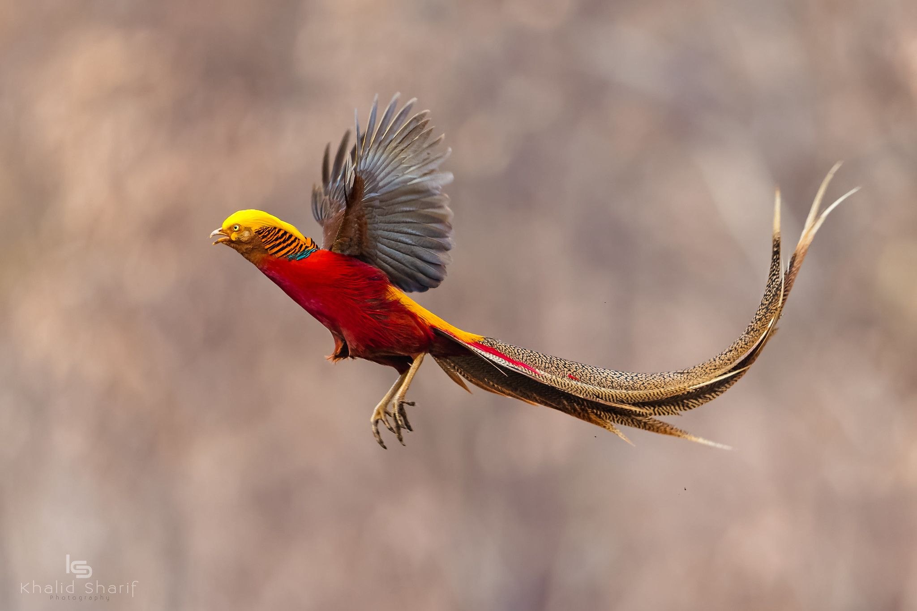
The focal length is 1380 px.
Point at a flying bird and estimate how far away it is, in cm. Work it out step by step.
Pixel: (413, 254)
Opposite edges: (234, 213), (738, 378)
Size in pixels = sqrt((738 - 234)**2 + (378 - 213)**2) = 530 px
True size ~ 67.0 cm
Depth = focal length * true size / size in pixels = 1380 * 67.0 / 530 = 174.5 cm
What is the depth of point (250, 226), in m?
1.685
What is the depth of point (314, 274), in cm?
171.6
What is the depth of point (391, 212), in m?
1.752
